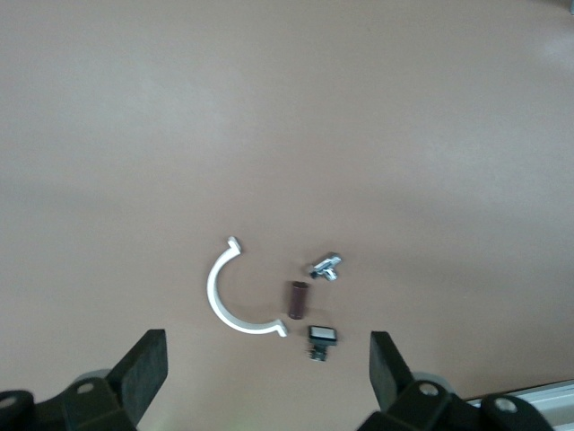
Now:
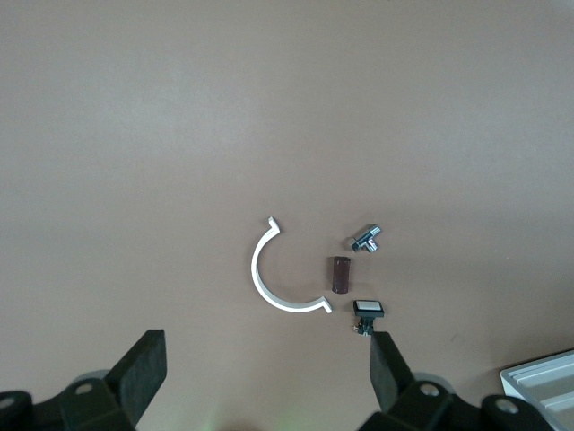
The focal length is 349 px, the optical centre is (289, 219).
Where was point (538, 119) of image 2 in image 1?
[506, 165]
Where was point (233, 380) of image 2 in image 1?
[183, 393]
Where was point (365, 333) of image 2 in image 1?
[318, 359]
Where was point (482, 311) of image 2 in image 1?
[435, 346]
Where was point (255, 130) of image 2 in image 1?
[222, 148]
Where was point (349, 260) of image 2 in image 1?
[307, 287]
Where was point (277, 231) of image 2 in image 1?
[237, 251]
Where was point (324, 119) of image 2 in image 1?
[293, 144]
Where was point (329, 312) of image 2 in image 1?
[283, 335]
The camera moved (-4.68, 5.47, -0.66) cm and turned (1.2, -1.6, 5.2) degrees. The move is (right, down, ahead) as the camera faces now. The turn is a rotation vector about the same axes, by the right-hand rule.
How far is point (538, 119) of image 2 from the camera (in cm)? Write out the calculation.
In image 1: (506, 165)
Lens distortion: small
Without the rotation = (506, 165) rotated by (-1.2, 1.6, -5.2) degrees = (513, 151)
Disparity in y = 151 - 119 = 32 px
Pixels from centre = 151 - 219 = -68 px
Depth = (focal length * move down - pixels from centre * move ahead) / disparity = (349 * 5.47 - (-68) * (-0.66)) / 32 = (1909.03 - 44.88) / 32 = 1864.15 / 32 = 58.3 cm
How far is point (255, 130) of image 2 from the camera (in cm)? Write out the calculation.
In image 1: (222, 148)
Lens distortion: small
Without the rotation = (222, 148) rotated by (-1.2, 1.6, -5.2) degrees = (227, 162)
Disparity in y = 162 - 130 = 32 px
Pixels from centre = 162 - 219 = -57 px
Depth = (focal length * move down - pixels from centre * move ahead) / disparity = (349 * 5.47 - (-57) * (-0.66)) / 32 = (1909.03 - 37.62) / 32 = 1871.41 / 32 = 58.5 cm
